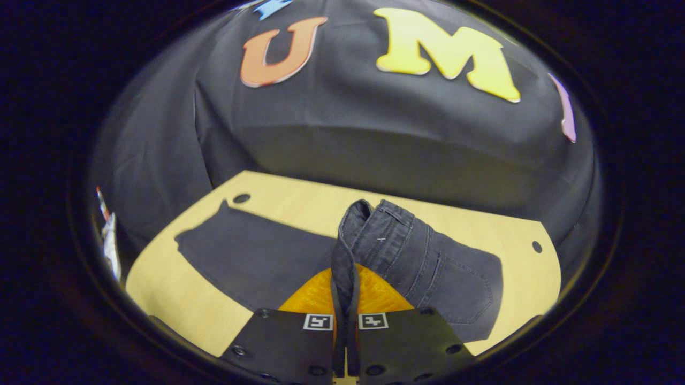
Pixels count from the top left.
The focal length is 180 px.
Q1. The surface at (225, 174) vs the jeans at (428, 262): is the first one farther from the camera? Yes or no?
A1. Yes

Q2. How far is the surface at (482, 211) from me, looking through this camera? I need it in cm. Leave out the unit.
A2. 39.7

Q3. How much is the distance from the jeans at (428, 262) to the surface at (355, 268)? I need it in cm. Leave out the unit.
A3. 15.0

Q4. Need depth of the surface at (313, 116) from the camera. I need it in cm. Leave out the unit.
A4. 36.8

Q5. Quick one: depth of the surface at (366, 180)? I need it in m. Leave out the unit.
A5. 0.446

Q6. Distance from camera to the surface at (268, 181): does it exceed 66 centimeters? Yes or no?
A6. No

